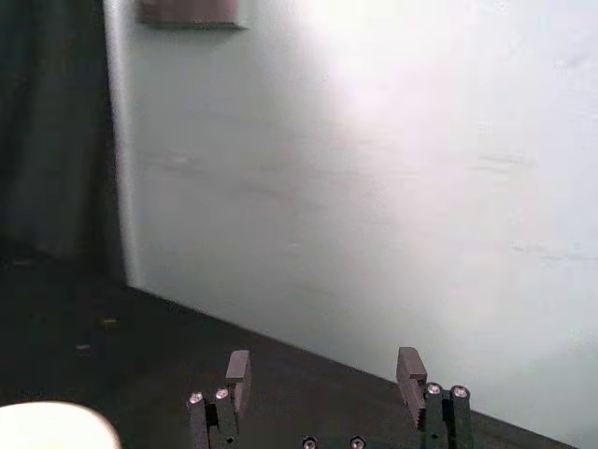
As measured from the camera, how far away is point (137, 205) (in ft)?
3.16

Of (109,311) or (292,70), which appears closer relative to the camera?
(109,311)

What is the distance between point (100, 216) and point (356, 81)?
2.162ft

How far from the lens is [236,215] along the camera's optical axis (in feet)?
2.78

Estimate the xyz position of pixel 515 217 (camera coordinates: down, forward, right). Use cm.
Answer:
(-1.3, 62.8, 37.3)

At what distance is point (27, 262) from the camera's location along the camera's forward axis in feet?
2.11

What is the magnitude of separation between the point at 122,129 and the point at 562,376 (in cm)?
108.9

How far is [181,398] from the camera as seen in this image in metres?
0.39

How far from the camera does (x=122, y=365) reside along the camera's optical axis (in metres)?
0.43

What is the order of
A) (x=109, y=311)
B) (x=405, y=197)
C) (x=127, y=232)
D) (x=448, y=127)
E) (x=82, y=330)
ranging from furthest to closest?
(x=127, y=232) > (x=405, y=197) > (x=448, y=127) > (x=109, y=311) > (x=82, y=330)

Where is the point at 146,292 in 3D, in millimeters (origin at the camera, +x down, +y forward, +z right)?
(109, 591, -245)

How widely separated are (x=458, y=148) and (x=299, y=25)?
38.5 cm

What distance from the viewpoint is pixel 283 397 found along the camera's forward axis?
1.346ft

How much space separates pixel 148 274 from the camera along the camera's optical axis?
100.6 centimetres

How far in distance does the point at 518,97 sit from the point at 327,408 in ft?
1.82

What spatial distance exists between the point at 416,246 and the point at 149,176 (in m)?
0.66

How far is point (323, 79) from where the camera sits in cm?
71.6

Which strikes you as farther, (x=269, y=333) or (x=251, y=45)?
(x=269, y=333)

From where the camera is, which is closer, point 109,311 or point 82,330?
point 82,330

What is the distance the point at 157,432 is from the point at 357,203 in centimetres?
51.9

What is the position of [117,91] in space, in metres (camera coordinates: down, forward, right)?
(-0.308, 0.841, -0.417)

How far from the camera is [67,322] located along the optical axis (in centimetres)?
48.9

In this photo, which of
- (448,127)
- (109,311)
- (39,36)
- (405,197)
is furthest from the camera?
(39,36)
